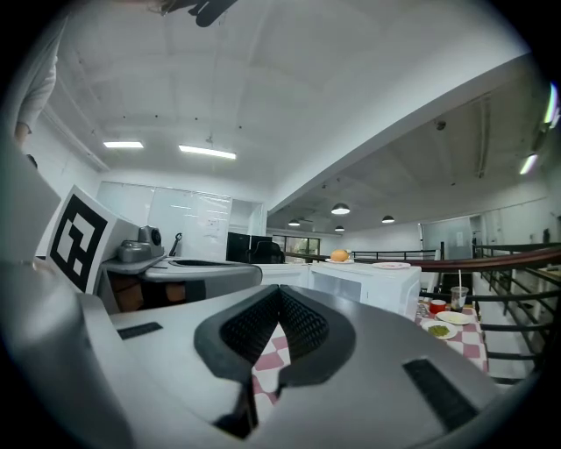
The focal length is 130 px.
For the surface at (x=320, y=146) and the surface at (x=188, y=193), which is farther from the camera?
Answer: The surface at (x=188, y=193)
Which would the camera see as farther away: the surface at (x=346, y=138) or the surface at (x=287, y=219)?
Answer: The surface at (x=287, y=219)
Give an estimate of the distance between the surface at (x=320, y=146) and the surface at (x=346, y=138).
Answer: 0.55 m
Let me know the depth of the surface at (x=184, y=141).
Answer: 2.74 m
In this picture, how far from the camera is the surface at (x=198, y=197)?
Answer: 3.22 m
